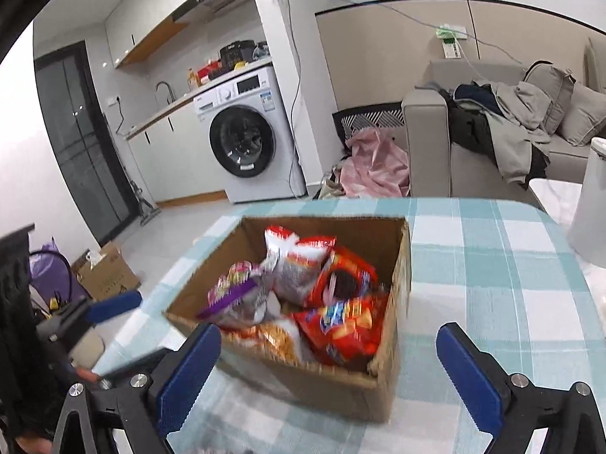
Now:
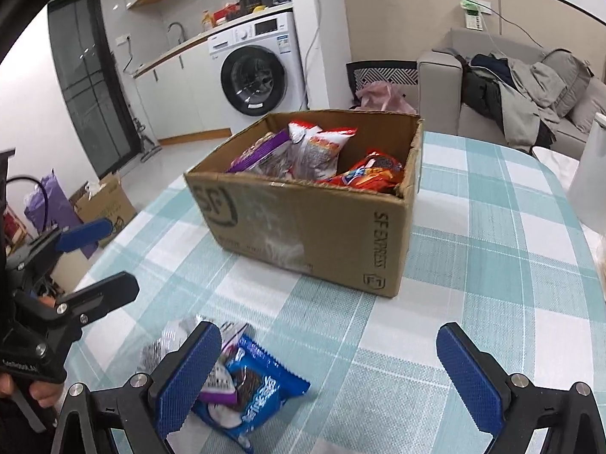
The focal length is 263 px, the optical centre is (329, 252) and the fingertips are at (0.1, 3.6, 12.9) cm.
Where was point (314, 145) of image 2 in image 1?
[292, 264]
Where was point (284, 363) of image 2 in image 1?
out of view
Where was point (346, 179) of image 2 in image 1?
[323, 325]
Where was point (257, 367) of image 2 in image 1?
out of view
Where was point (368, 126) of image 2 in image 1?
[348, 233]
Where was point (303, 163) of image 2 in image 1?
[284, 283]
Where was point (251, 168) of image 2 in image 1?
[225, 311]
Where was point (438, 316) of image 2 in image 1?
[432, 436]
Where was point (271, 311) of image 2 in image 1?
[267, 438]
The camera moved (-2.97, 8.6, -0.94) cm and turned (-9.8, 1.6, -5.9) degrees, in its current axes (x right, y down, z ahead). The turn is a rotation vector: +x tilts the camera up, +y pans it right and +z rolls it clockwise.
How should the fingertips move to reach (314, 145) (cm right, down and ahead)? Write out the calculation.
Match in image 1: (292, 264)
Lens distortion: too large to triangulate
Depth ≈ 29.6 cm
Right of the camera ≈ -1.7 cm
Down from the camera ≈ -12.8 cm
Offset = (right, down, depth) − fingertips = (-1.7, -12.8, 29.6) − (0.1, 3.6, 12.9) = (-1.8, -16.4, 16.7) cm
If I closed now, would that point be between the fingertips? no
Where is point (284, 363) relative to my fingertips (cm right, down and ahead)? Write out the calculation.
Match in image 1: out of view, so can't triangulate
Depth ≈ 21.3 cm
Right of the camera ≈ -3.9 cm
Down from the camera ≈ 9.6 cm
Offset = (right, down, depth) − fingertips = (-3.9, 9.6, 21.3) − (0.1, 3.6, 12.9) = (-4.0, 6.0, 8.4) cm
If I closed now, would that point be between the fingertips? no
